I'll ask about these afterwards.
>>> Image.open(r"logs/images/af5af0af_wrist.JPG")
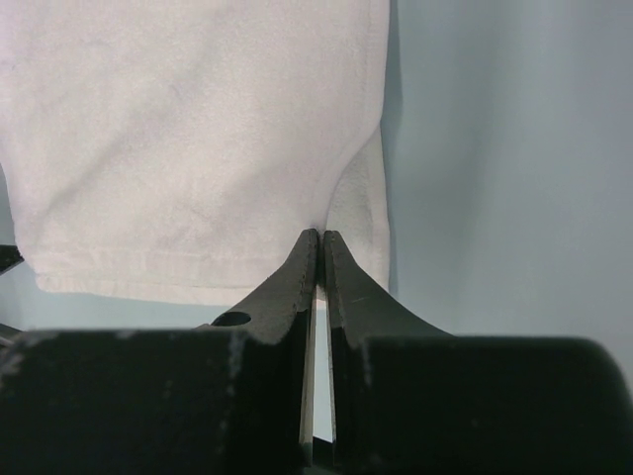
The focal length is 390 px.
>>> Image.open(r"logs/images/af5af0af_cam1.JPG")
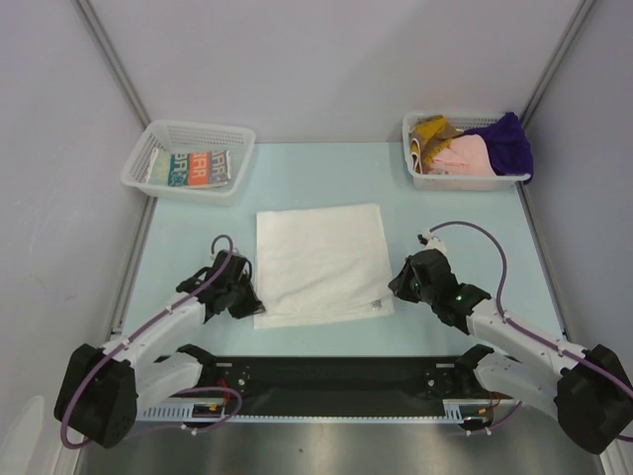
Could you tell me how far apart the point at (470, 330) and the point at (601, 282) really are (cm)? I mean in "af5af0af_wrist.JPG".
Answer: Around 6.2 centimeters.
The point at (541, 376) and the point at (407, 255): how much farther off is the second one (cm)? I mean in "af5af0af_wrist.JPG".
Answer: My estimate is 16.9 centimeters.
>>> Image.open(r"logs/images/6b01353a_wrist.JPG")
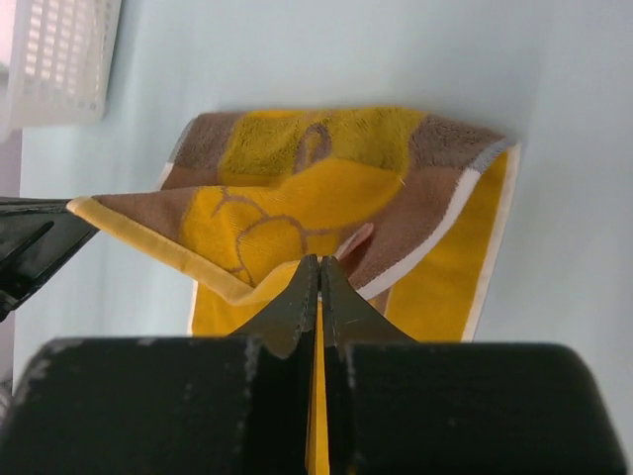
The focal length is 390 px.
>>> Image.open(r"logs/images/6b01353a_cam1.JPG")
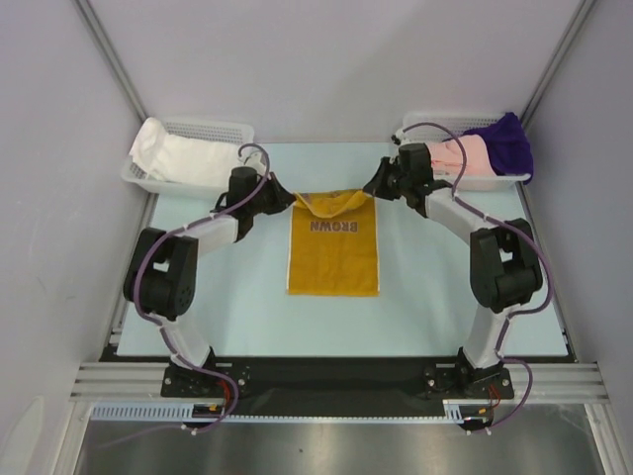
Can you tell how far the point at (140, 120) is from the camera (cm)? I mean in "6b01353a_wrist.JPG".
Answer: Roughly 42.9 centimeters from the viewpoint.
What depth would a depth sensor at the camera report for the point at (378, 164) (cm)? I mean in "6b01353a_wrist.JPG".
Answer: 26.5 centimeters.
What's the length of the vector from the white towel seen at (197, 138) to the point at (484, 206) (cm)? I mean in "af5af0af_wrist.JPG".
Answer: Estimated: 16.7 centimeters.
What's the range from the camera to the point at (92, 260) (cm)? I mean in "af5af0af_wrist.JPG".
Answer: The point at (92, 260) sits about 30.5 centimeters away.
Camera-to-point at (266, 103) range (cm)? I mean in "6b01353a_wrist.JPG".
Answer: It's about 33.8 centimeters away.
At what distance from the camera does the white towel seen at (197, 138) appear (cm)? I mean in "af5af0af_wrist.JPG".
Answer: I'd say 23.2 centimeters.
